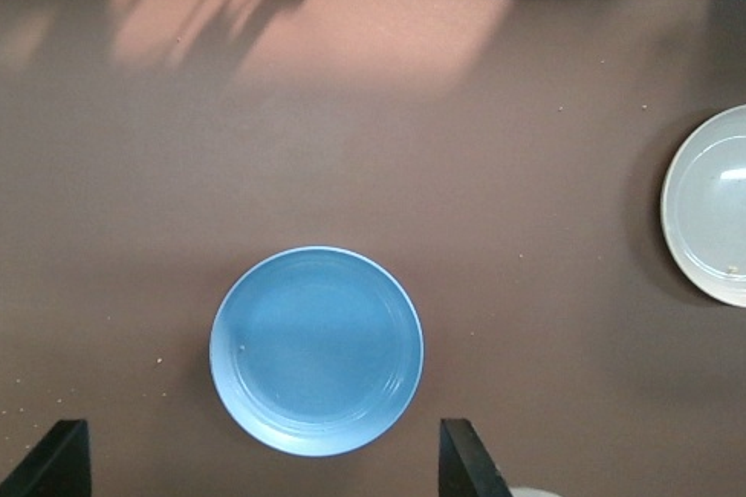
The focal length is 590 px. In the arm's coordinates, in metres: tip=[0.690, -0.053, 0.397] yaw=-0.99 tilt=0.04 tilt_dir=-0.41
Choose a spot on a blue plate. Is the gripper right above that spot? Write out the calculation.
Blue plate: pixel (318, 331)
Going straight down, the gripper lands at: (281, 244)
Gap right in the image ≈ 0.034 m
Gap up in the image ≈ -0.083 m
Image right, in the arm's axes = (cos(yaw), sin(yaw)) = (cos(-0.99), sin(-0.99)) = (0.549, -0.836)
Image up, in the arm's axes = (-sin(yaw), cos(yaw)) = (0.836, 0.549)
Move = gap right · image right + gap up · image up = 0.034 · (0.549, -0.836) + (-0.083) · (0.836, 0.549) = (-0.051, -0.074) m
Target = tip + move = (0.690, -0.053) + (-0.051, -0.074) = (0.639, -0.127) m
Length of the move = √((-0.051)² + (-0.074)²) = 0.090 m
Lined up (within 0.02 m)? 0.090 ≥ 0.02, so no
